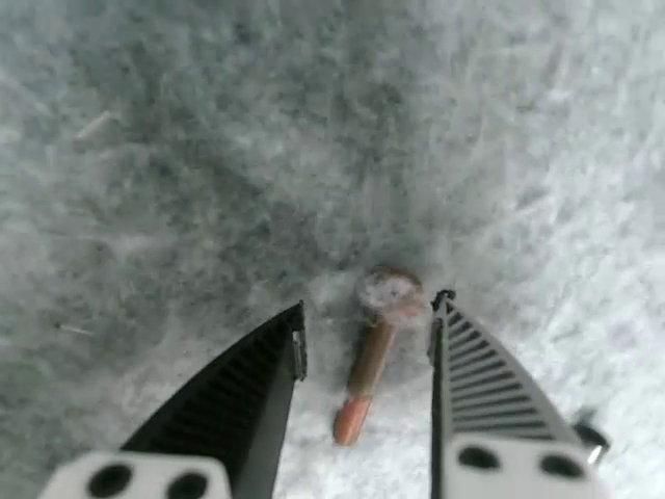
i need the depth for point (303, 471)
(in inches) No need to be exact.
approximately 7 in
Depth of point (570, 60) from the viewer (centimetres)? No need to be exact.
approximately 14 cm
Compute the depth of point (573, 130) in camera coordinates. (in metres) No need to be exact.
approximately 0.15 m
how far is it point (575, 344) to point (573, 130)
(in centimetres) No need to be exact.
approximately 10 cm
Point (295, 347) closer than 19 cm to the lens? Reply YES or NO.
YES
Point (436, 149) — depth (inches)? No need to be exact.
approximately 5 in
